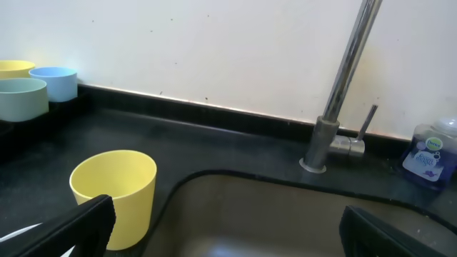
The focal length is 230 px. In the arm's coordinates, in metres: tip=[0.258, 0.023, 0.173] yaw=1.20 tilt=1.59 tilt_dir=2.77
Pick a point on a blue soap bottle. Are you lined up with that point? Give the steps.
Blue soap bottle: pixel (428, 158)
Where the gripper would land if it went straight down: below the picture
Gap right in the picture ≈ 0.344 m
Gap up in the picture ≈ 0.256 m
Picture right, in the arm's axes = (cos(yaw), sin(yaw)) = (cos(1.20), sin(1.20)) = (0.362, 0.932)
Picture up, in the arm's axes = (-sin(yaw), cos(yaw)) = (-0.932, 0.362)
Move = gap right × picture right + gap up × picture up = 0.344 × (0.362, 0.932) + 0.256 × (-0.932, 0.362) = (-0.114, 0.413) m
New position = tip + move = (0.258, 0.023) + (-0.114, 0.413) = (0.144, 0.436) m
Length of the move = √((-0.114)² + 0.413²) = 0.428 m
Lined up (within 0.02 m)? 0.428 ≥ 0.02, so no
